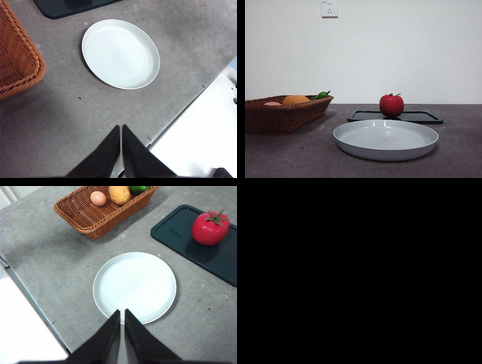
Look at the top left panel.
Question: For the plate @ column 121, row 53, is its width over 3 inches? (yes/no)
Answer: Yes

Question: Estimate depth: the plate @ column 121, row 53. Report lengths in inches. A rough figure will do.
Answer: 16

